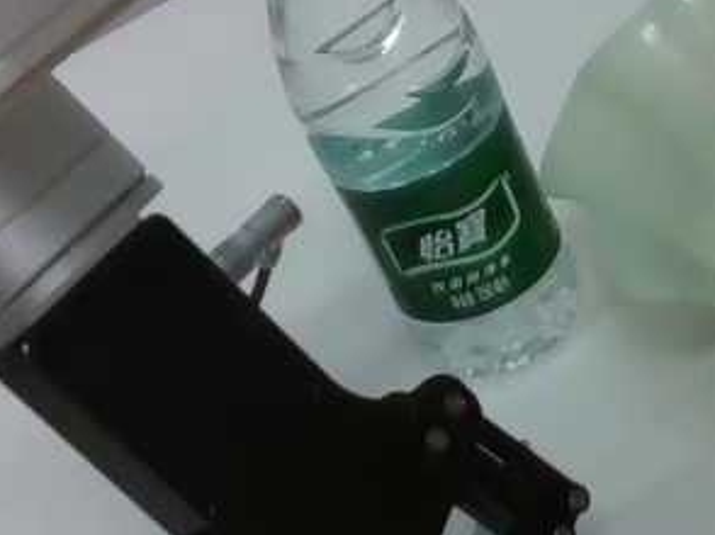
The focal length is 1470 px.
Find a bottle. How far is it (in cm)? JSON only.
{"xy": [383, 64], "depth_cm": 41.0}
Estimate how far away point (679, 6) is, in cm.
51.2
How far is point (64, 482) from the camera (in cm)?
51.2
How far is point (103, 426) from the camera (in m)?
0.279
